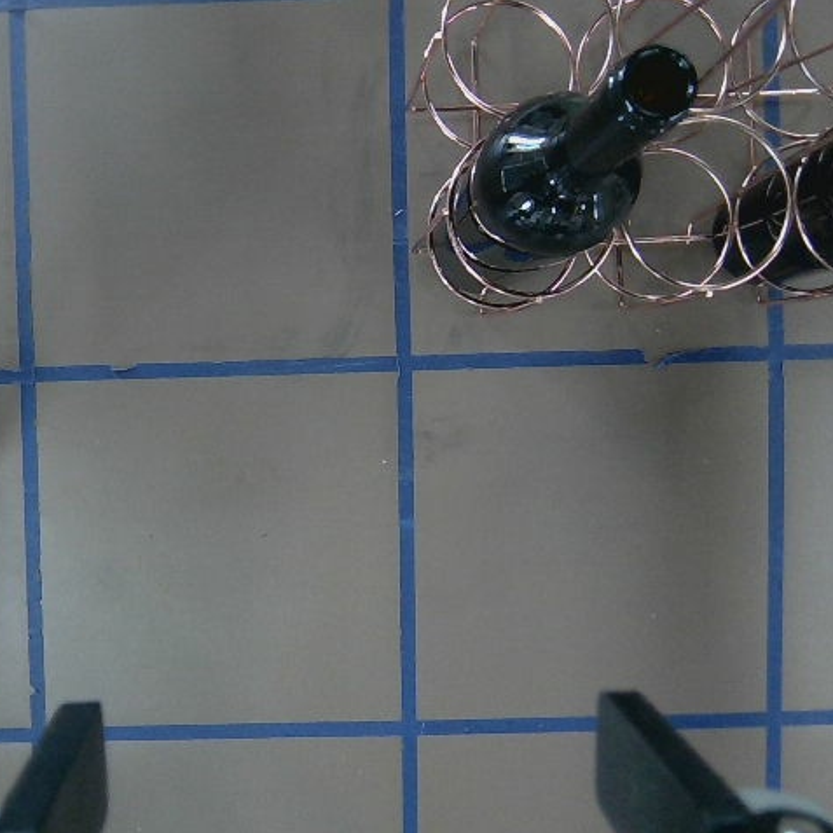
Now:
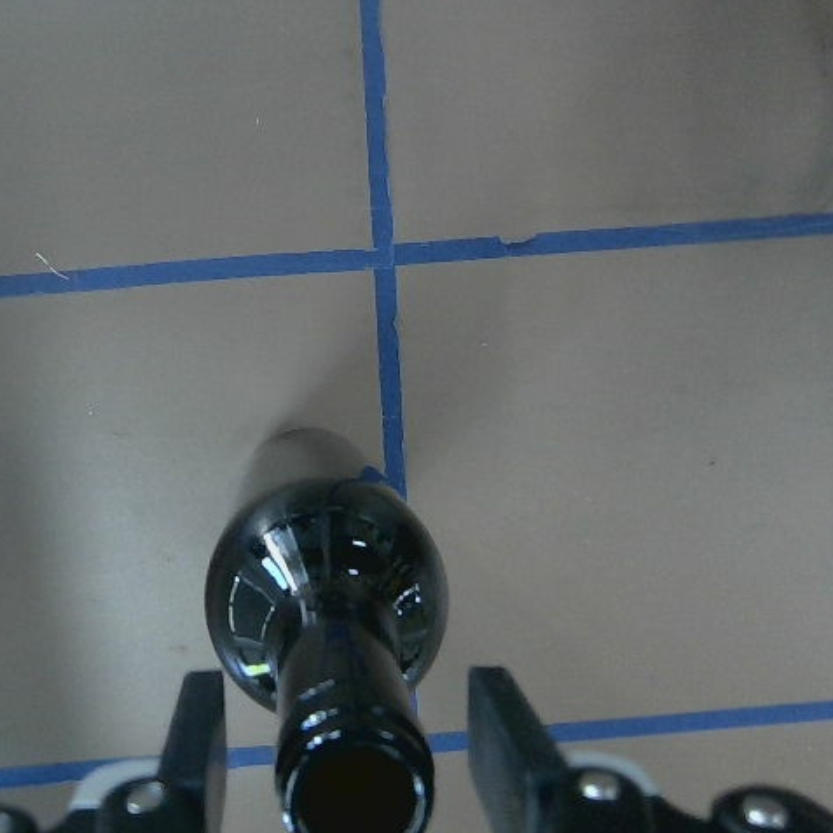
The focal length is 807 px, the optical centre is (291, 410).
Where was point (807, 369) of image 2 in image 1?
[334, 469]
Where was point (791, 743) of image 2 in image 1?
[330, 752]
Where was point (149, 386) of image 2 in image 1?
out of view
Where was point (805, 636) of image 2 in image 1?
[338, 670]
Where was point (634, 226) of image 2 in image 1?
[206, 361]
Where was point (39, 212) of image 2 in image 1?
out of view
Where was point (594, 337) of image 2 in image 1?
[177, 439]
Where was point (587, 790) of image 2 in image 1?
on the gripper
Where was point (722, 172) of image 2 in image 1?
[269, 326]
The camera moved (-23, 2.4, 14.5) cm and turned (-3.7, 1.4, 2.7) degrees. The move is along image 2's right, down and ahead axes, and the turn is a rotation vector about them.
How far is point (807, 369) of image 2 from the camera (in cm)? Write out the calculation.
In image 1: (334, 469)
Lens distortion: small
Corrected for the turn = (334, 469) rotated by (3.7, -1.4, -2.7) degrees = (316, 415)
Parallax in x = 316 - 807 = -491 px
Pixels from centre = 316 - 291 = 25 px
Depth = (focal length * move right - pixels from centre * move ahead) / parallax = (807 * (-23) - 25 * 14.5) / (-491) = (-18561 - 362.5) / (-491) = -18923.5 / (-491) = 38.5 cm
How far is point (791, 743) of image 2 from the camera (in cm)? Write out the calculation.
In image 1: (330, 752)
Lens distortion: small
Corrected for the turn = (330, 752) rotated by (3.7, -1.4, -2.7) degrees = (324, 690)
Parallax in x = 324 - 791 = -467 px
Pixels from centre = 324 - 291 = 33 px
Depth = (focal length * move right - pixels from centre * move ahead) / parallax = (807 * (-23) - 33 * 14.5) / (-467) = (-18561 - 478.5) / (-467) = -19039.5 / (-467) = 40.8 cm
